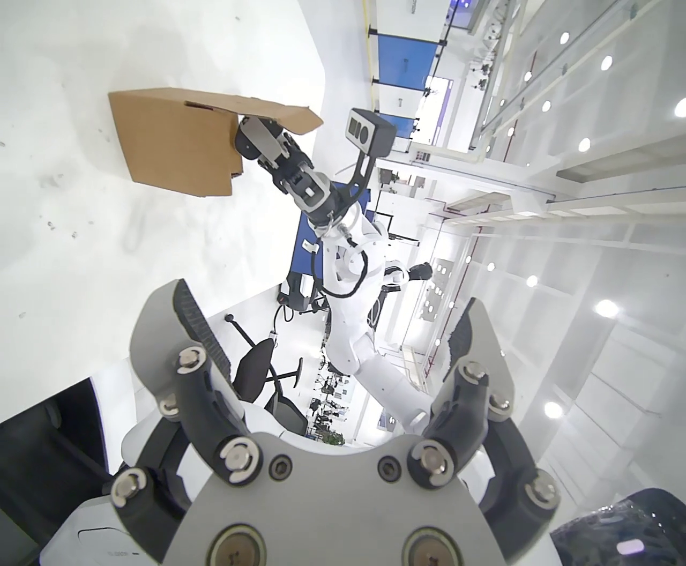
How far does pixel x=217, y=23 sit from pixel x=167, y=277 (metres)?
0.32
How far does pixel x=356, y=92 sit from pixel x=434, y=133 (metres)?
2.78
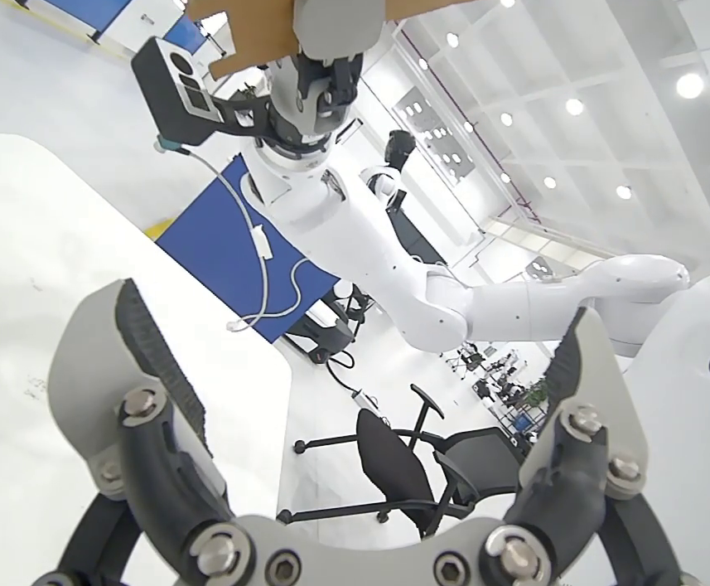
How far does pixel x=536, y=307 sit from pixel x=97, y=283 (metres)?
0.58
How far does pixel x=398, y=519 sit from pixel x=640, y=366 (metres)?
2.09
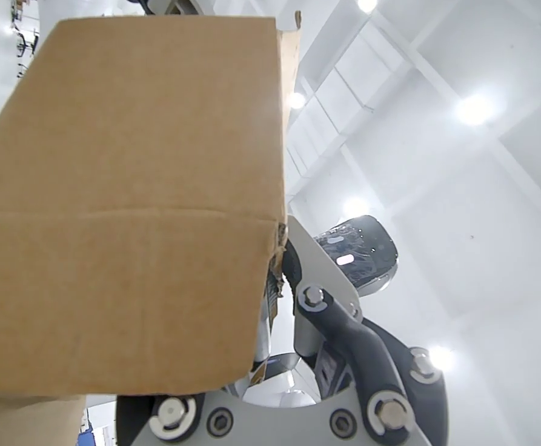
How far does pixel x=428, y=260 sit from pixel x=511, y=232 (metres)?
0.99
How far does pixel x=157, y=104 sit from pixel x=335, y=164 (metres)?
4.81
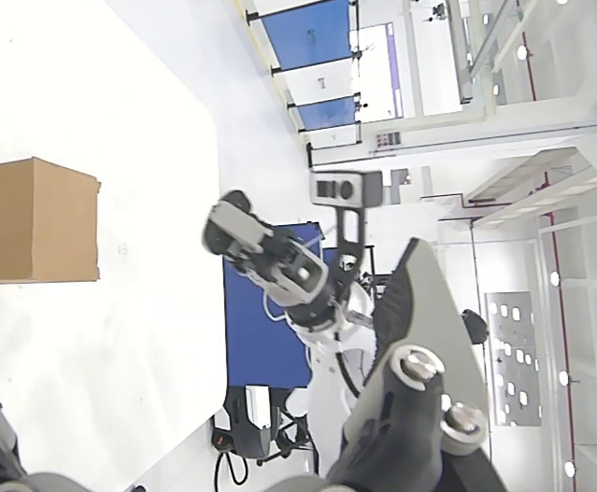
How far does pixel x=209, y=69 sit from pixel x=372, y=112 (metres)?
3.58
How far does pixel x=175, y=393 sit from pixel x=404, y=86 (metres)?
6.37
